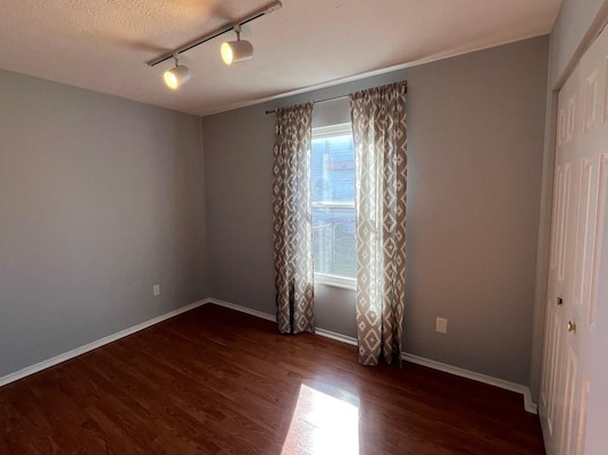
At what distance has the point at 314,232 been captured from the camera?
118 inches

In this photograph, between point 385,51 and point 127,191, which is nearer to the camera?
point 385,51

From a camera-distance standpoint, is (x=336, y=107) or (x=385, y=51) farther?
(x=336, y=107)

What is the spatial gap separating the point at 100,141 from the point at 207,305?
2.17 meters

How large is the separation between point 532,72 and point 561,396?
1.78 metres

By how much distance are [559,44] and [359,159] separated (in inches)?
50.0

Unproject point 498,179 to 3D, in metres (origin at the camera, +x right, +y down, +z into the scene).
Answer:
(1.27, -0.32, 2.10)

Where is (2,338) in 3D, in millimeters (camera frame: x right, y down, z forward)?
(-2252, 830, 2123)

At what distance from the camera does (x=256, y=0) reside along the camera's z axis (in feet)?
4.58

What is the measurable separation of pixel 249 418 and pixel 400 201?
1811 mm

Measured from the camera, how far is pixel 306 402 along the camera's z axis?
2.09m

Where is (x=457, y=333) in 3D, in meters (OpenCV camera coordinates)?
(1.11, 0.77, 2.36)

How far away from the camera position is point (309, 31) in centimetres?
171

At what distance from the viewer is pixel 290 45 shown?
74.3 inches

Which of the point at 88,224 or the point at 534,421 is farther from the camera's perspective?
the point at 88,224

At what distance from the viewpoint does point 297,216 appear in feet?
9.51

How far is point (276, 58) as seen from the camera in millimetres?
2065

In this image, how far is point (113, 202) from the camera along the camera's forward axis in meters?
2.75

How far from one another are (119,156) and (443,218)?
289 centimetres

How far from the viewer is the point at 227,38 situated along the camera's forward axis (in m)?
1.75

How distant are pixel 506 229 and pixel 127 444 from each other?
2.66 metres
